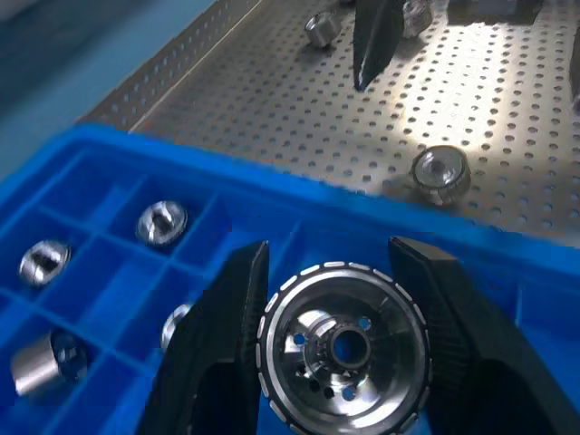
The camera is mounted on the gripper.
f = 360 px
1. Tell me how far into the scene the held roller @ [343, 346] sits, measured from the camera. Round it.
About 8 cm from the camera.
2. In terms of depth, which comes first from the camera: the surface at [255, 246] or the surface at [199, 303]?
The surface at [199, 303], I think.
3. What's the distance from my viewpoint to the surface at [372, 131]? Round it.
Approximately 30 cm.
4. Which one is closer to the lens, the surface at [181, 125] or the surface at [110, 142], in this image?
The surface at [110, 142] is nearer the lens.
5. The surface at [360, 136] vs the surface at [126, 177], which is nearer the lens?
The surface at [126, 177] is nearer.
